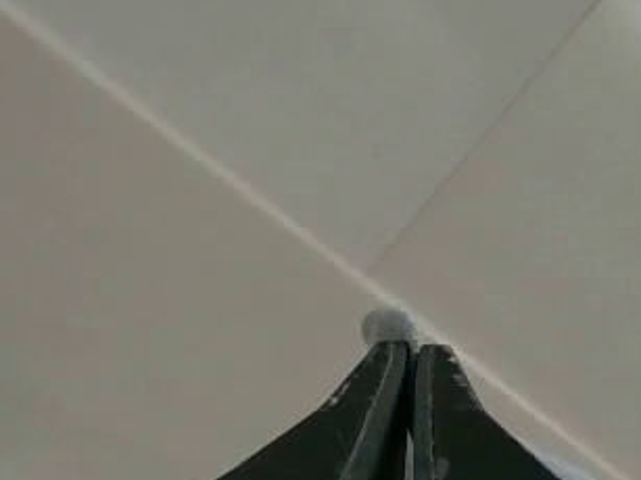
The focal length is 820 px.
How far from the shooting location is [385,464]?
0.109m

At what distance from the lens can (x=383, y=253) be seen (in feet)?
2.640

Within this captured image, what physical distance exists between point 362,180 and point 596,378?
0.391 m

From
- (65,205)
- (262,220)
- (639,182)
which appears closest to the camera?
(65,205)

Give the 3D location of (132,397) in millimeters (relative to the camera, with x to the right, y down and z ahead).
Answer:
(-165, 142, 752)

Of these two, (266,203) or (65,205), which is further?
(266,203)

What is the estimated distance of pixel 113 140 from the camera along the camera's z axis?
27.17 inches

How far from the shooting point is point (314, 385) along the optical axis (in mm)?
805

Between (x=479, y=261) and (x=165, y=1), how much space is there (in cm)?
39.4

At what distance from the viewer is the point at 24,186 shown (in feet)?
2.225

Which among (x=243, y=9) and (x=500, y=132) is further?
(x=500, y=132)

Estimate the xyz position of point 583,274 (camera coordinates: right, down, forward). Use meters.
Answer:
(0.295, 0.038, 0.883)

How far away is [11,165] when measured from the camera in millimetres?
671

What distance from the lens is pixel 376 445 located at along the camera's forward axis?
0.101m

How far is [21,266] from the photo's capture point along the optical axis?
2.272ft

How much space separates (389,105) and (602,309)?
0.361 meters

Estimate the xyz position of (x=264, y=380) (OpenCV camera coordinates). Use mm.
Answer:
(-52, 135, 787)

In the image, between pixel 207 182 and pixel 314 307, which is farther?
pixel 314 307

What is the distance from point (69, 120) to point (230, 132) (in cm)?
12.8

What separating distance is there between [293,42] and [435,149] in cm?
17.0

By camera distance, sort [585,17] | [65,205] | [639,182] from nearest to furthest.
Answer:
[65,205] → [585,17] → [639,182]

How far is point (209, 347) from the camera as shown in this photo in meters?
0.761

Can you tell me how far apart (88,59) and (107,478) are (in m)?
0.374
